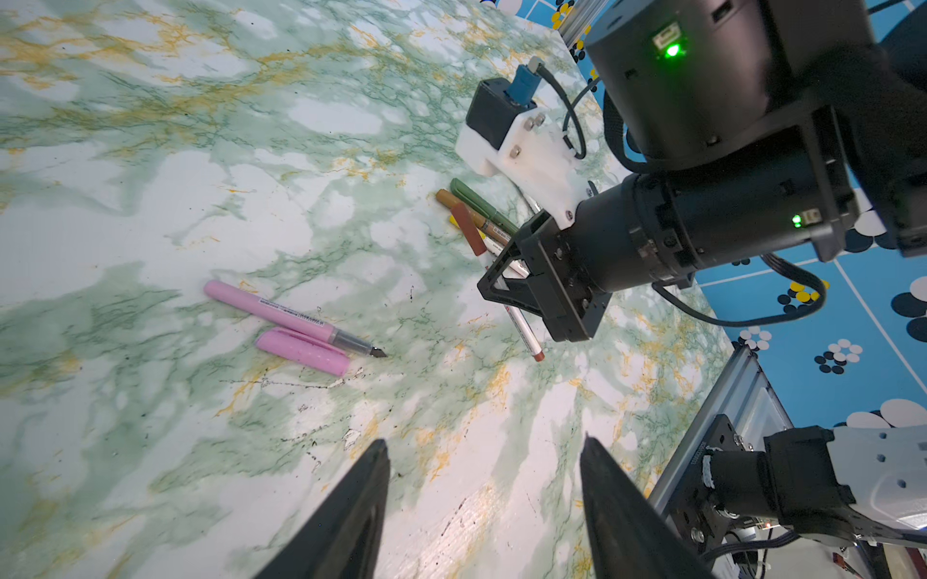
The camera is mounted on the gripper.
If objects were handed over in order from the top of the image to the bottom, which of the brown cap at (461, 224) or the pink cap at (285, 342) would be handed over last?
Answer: the pink cap
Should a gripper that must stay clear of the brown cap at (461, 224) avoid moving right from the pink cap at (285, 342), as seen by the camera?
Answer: yes
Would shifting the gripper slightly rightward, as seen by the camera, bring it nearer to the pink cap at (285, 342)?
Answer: no
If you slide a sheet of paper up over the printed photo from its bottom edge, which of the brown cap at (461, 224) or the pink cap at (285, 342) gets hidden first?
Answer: the pink cap
